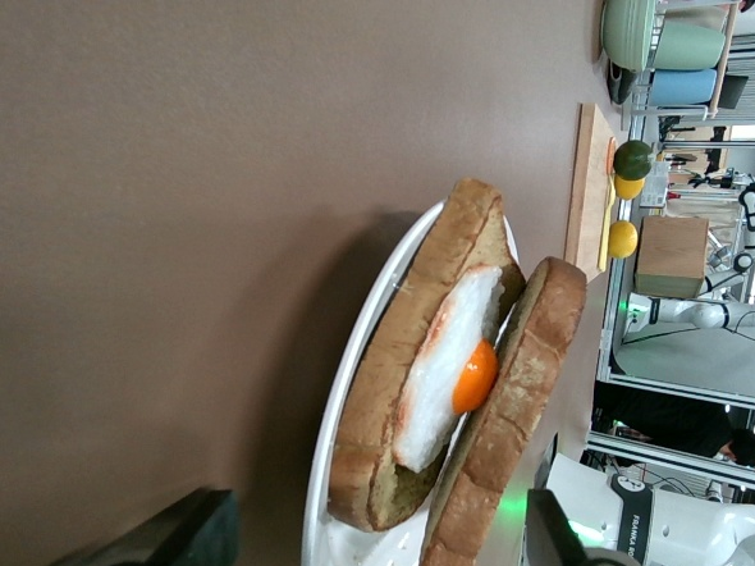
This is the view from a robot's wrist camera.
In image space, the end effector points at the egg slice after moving up.
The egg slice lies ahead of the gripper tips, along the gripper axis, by 24 millimeters.
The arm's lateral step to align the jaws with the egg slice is 25 millimeters to the right.
